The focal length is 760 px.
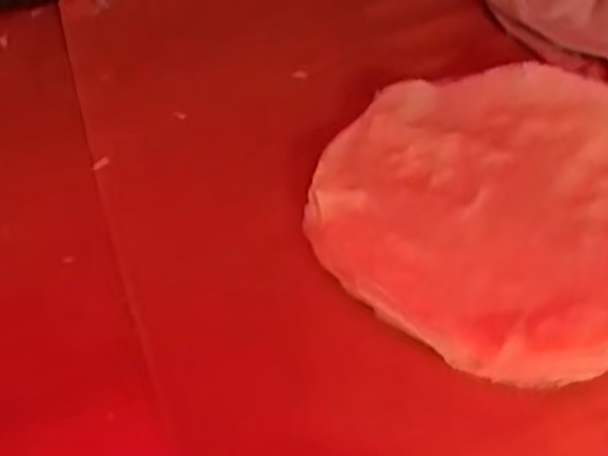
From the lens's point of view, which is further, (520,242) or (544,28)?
(544,28)

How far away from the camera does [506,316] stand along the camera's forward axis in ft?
1.924

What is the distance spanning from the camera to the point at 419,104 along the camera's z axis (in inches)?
28.82

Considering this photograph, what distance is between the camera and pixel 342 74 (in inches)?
31.23

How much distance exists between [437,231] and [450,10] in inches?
13.17

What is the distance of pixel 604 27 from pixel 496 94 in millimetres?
182

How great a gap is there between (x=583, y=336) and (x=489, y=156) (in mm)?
203

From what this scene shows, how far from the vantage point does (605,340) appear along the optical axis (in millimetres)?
571

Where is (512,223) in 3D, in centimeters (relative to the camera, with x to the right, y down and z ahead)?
(18.2, -0.4, 65.4)

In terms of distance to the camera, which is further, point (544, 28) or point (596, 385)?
point (544, 28)

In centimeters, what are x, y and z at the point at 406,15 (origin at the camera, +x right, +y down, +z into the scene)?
(11.5, -23.9, 84.7)

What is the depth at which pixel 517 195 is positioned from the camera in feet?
2.211

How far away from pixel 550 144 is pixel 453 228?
14.4cm

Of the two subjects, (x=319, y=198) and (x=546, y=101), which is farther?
(x=546, y=101)

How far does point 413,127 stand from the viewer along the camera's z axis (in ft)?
2.342

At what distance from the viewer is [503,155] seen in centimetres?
70.4

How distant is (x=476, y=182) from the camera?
2.245 feet

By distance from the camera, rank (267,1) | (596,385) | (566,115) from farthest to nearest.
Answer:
(267,1) → (566,115) → (596,385)

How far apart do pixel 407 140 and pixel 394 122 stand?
2.7 cm

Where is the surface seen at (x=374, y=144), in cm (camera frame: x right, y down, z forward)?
(6.6, -7.7, 70.4)

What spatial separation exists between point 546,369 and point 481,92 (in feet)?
0.997

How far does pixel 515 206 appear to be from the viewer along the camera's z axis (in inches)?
26.29

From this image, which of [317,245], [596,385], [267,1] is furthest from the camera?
[267,1]
